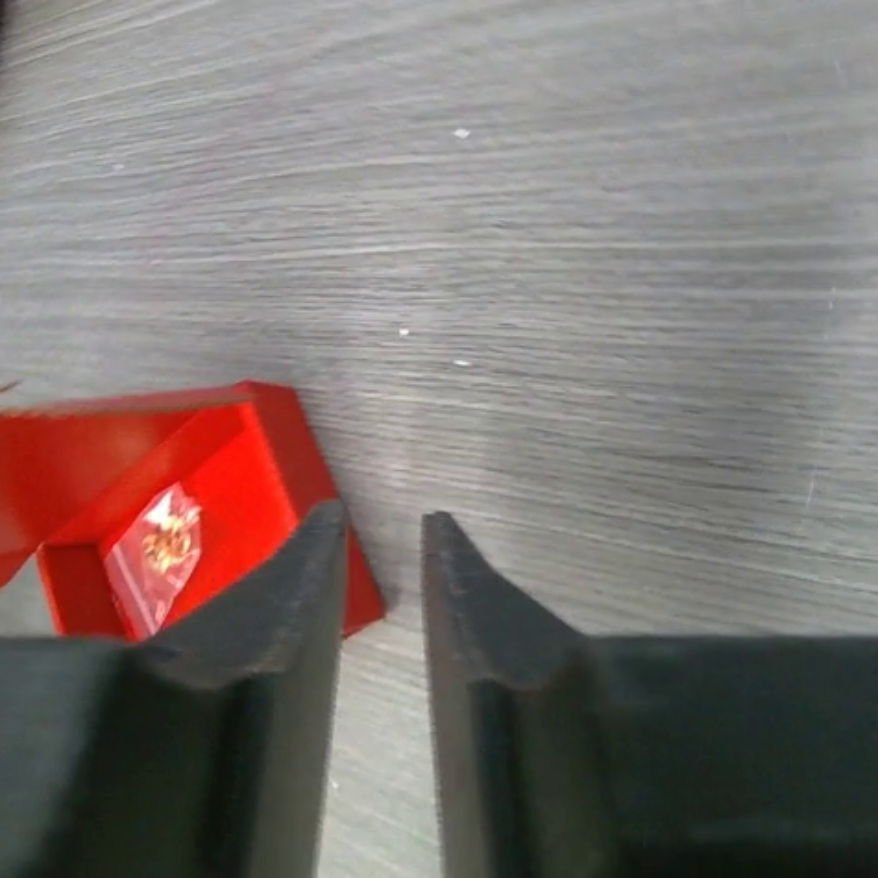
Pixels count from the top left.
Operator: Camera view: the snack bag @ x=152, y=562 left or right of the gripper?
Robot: left
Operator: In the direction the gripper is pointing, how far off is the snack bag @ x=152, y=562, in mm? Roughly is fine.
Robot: 54
